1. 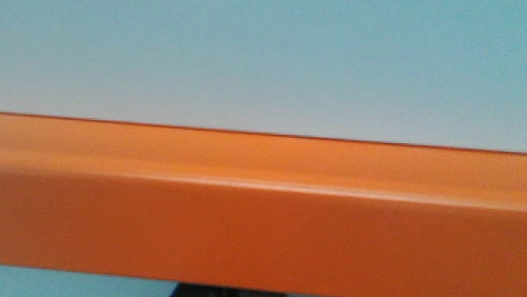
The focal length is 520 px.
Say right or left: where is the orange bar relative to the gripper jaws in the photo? right
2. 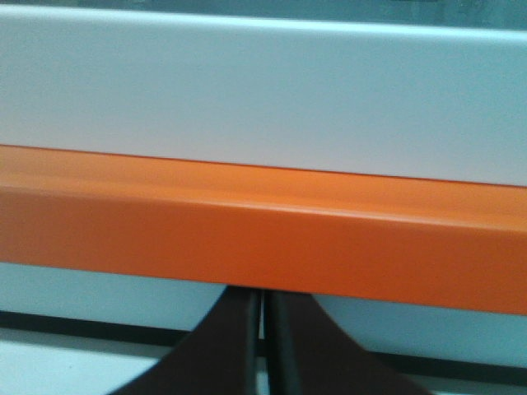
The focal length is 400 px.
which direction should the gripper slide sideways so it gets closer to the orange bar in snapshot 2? right
